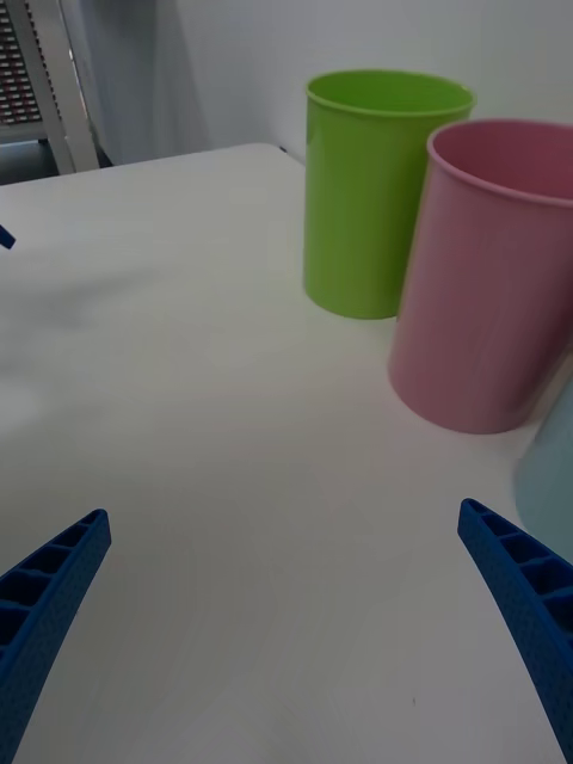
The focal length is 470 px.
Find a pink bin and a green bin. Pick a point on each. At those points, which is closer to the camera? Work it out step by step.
Pink bin: at (497, 281), depth ≈ 32.0 cm
Green bin: at (375, 197), depth ≈ 44.5 cm
Depths: 32.0 < 44.5
Closer: pink bin
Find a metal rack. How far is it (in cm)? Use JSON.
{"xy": [30, 71], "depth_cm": 207.7}
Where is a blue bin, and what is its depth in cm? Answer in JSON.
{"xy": [554, 464], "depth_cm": 32.7}
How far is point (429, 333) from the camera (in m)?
0.387
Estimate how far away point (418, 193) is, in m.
0.445
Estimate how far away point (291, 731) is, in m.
0.275
